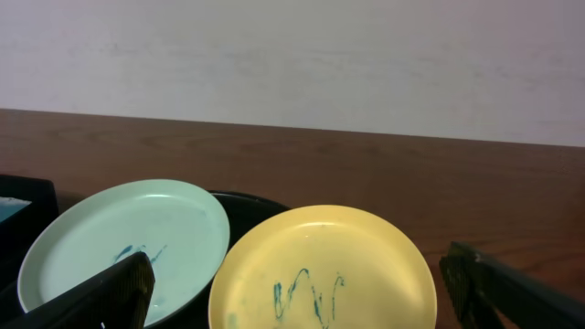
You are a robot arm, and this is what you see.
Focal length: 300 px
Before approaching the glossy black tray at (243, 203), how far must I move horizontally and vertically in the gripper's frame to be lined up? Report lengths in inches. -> Left 2.4 in and down 5.1 in
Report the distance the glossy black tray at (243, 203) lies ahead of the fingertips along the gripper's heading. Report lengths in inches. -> About 9.7 in
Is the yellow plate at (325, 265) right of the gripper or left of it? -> Right
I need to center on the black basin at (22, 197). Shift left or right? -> Left
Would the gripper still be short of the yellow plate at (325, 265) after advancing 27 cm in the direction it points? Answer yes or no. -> No
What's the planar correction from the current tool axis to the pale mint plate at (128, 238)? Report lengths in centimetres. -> Left 17.3 cm and down 13.3 cm
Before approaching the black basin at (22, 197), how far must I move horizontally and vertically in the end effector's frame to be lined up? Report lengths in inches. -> Left 13.4 in and down 4.8 in
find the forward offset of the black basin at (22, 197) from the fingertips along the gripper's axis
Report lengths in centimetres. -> About 24.5 cm
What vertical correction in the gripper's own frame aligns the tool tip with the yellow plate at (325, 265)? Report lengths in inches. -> Down 5.5 in
